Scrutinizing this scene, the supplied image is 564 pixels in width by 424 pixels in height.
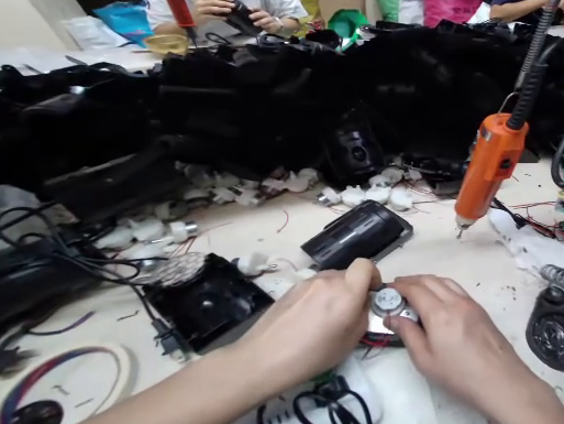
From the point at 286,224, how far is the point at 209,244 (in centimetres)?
9.1

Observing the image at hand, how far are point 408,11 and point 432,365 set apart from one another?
2.75 meters

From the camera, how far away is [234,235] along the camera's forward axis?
0.51m

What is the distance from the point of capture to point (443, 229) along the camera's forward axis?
1.418 feet

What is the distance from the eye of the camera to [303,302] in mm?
293

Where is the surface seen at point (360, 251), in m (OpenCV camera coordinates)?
(0.087, 0.061, 0.410)

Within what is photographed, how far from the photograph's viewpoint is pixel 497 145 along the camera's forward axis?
0.679 ft

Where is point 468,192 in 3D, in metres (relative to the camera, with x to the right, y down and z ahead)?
(0.167, -0.018, 0.294)

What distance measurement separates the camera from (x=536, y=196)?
43.7 centimetres

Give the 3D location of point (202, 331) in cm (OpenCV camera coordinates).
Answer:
(-6.2, 14.1, 40.3)

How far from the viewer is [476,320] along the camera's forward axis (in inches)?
10.72

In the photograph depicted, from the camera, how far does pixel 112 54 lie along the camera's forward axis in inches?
40.83

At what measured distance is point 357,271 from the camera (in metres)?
0.31

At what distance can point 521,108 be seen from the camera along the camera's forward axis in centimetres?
17.4

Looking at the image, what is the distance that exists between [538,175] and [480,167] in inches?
12.81

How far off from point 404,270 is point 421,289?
10.8 cm
